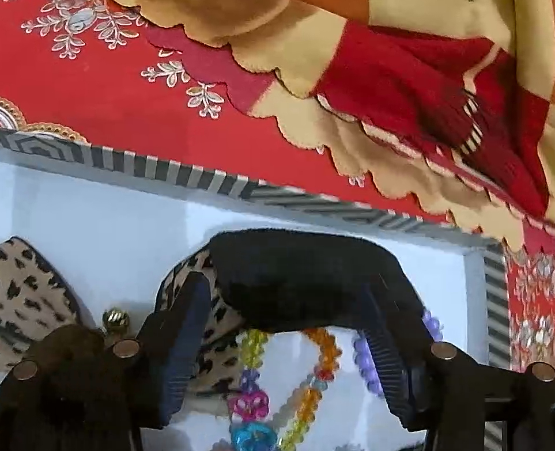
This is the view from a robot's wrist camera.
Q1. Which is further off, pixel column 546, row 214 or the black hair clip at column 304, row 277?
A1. pixel column 546, row 214

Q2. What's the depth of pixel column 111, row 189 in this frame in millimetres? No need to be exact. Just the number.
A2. 164

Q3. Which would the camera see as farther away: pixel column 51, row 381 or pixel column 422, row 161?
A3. pixel column 422, row 161

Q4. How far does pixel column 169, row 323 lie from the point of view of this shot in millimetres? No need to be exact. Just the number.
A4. 93

